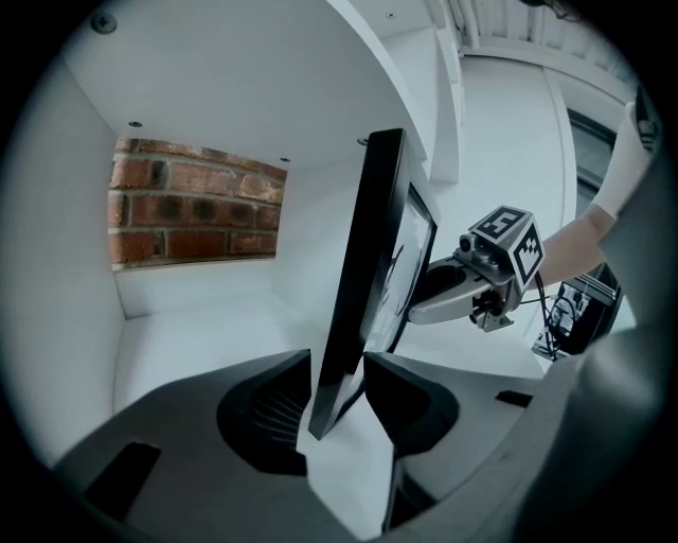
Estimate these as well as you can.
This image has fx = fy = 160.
the depth at the spot at pixel (214, 228)? Use centimeters. Number only.
25.6
Is the brick wall at (196, 202) less than 10 centimeters out from the lens? Return a boolean.
False
Judging by depth only, is the spot at pixel (232, 352) nearer to the viewer than the spot at pixel (453, 140)? Return a boolean.
True
How far is it from the brick wall at (196, 202) over to the spot at pixel (195, 309)? Use centimeters. Number only.
18.3
